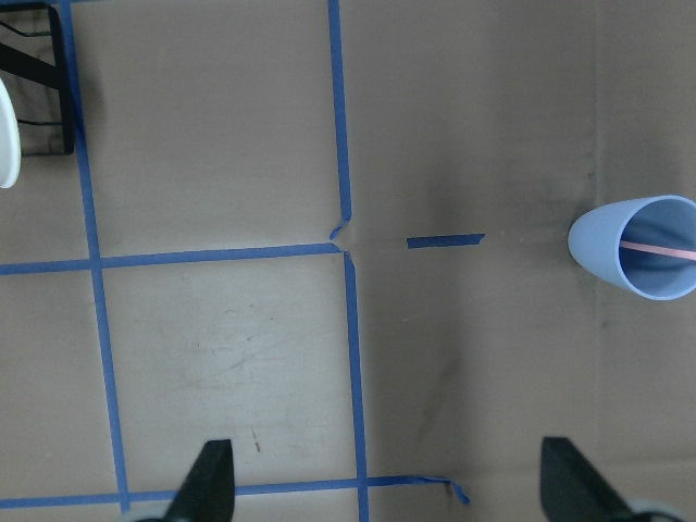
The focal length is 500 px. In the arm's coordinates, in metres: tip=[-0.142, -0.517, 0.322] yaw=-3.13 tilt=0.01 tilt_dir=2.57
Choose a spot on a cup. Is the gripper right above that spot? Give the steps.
Cup: pixel (636, 256)
Spot straight below the gripper: (360, 284)
Offset right in the image ≈ 0.251 m
Offset up in the image ≈ 0.028 m
Image right, in the arm's axes = (cos(yaw), sin(yaw)) = (cos(-3.13), sin(-3.13)) = (-1.000, -0.012)
Image up, in the arm's axes = (-sin(yaw), cos(yaw)) = (0.012, -1.000)
Move = offset right · image right + offset up · image up = 0.251 · (-1.000, -0.012) + 0.028 · (0.012, -1.000) = (-0.251, -0.031) m
New position = tip + move = (-0.142, -0.517) + (-0.251, -0.031) = (-0.393, -0.548) m
Distance to move = √((-0.251)² + (-0.031)²) = 0.253 m
Lined up (within 0.02 m)? 0.253 ≥ 0.02, so no
